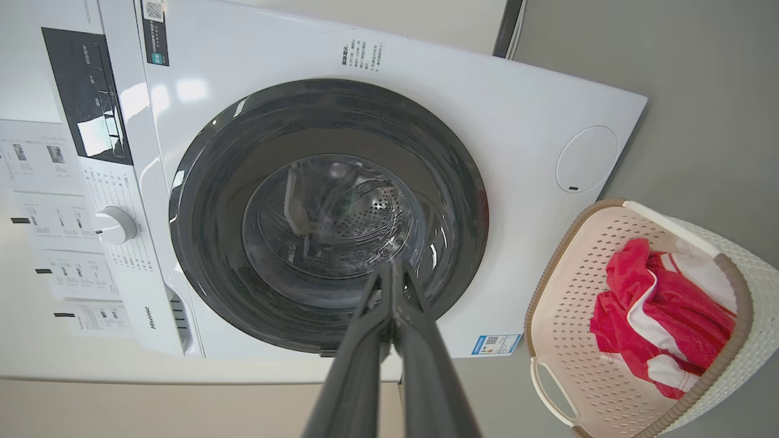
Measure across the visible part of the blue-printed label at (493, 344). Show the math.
Physical size ≈ 10.2 cm
Edge pixels: (475, 345), (517, 343)
Apparent size = √((517 - 475)² + (345 - 343)²) = 42 px
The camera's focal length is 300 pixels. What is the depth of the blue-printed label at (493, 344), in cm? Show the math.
Distance = focal length × physical size / apparent size = 300 × 10.2 / 42 = 72.9 cm
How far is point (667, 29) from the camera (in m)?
0.431
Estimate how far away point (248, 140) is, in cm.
37.8
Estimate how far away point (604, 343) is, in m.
0.467
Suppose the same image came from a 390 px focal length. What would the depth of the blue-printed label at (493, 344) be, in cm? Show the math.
Distance = focal length × physical size / apparent size = 390 × 10.2 / 42 = 94.7 cm
